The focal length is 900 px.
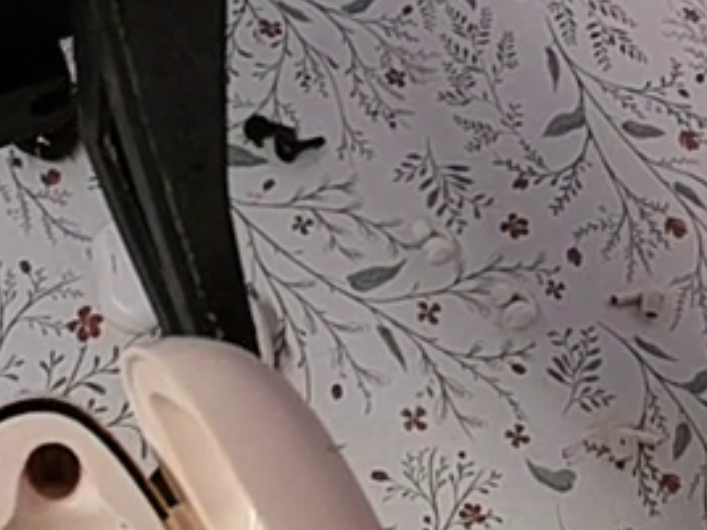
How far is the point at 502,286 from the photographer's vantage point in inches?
19.63

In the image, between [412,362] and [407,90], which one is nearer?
[412,362]

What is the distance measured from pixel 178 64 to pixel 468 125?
17.93 inches

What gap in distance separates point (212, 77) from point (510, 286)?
40.1 cm

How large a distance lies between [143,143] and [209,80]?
1.2cm

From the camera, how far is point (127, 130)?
116mm

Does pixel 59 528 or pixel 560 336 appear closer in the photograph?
pixel 59 528

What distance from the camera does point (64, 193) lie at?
1.648ft

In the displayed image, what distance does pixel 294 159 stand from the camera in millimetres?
529

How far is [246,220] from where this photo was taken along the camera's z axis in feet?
1.661

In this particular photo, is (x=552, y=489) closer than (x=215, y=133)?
No

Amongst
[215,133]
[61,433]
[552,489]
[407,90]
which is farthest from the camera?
[407,90]

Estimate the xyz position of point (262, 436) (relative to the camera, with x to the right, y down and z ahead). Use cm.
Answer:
(-0.9, 1.7, 9.0)

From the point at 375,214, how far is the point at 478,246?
0.062 metres

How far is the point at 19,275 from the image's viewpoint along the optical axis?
47.3 centimetres

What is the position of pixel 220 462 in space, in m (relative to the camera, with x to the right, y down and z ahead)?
(-0.014, 0.021, 0.092)

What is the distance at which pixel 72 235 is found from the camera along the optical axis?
49.0 cm

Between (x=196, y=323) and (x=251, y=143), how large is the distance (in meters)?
0.424

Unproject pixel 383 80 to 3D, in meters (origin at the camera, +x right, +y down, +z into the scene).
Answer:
(0.019, -0.118, 0.569)

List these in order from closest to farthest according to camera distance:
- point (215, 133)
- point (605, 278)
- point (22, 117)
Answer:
point (215, 133) < point (22, 117) < point (605, 278)

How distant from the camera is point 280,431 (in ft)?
0.297

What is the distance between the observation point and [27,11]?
14.3 cm

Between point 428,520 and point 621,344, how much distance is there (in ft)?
0.495
